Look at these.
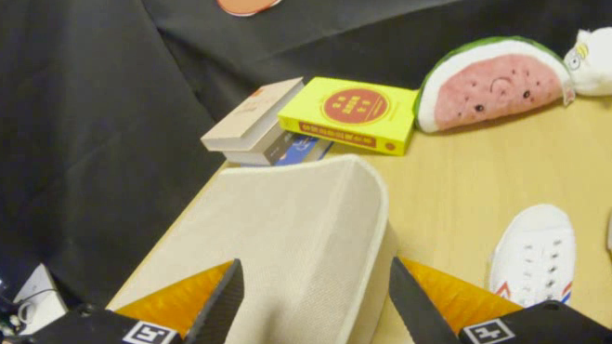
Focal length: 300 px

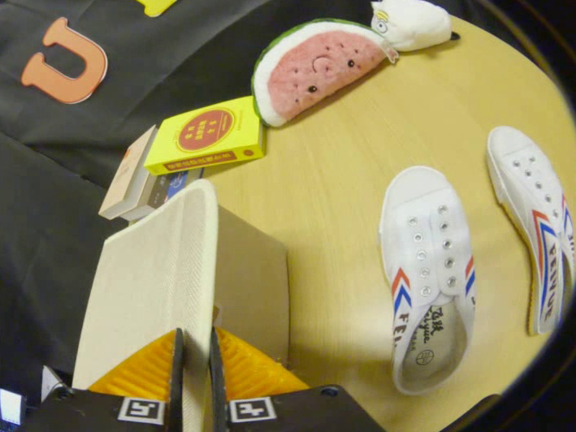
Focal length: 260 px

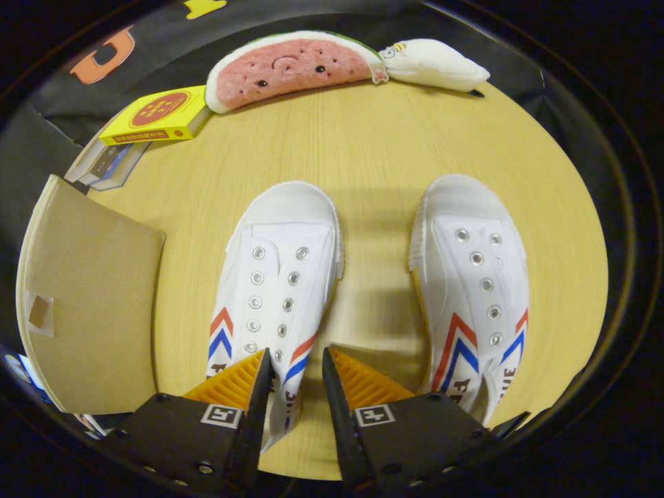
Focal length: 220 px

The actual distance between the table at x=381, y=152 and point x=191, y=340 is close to 30 centimetres.
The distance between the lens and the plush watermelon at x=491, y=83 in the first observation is 40 centimetres.
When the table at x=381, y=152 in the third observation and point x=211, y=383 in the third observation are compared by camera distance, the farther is the table at x=381, y=152 in the third observation.
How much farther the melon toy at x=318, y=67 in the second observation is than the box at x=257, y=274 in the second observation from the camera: 12 centimetres.
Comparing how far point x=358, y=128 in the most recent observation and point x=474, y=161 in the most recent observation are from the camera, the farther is point x=358, y=128 in the most recent observation.
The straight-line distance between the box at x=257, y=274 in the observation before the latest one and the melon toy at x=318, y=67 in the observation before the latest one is 37 centimetres.
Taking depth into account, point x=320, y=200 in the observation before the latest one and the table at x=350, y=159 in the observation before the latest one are 8 centimetres apart.
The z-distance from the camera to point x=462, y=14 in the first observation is 55 centimetres.
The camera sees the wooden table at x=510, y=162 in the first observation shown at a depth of 36 centimetres.
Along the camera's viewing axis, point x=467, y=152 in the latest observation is 20 centimetres out.
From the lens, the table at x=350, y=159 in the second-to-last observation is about 36 centimetres away.
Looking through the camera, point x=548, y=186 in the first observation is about 29 centimetres away.
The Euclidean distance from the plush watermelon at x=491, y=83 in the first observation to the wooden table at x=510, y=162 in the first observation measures 15 centimetres.
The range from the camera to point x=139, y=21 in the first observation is 86 centimetres.
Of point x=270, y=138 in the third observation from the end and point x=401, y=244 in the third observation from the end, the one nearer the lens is point x=401, y=244 in the third observation from the end.
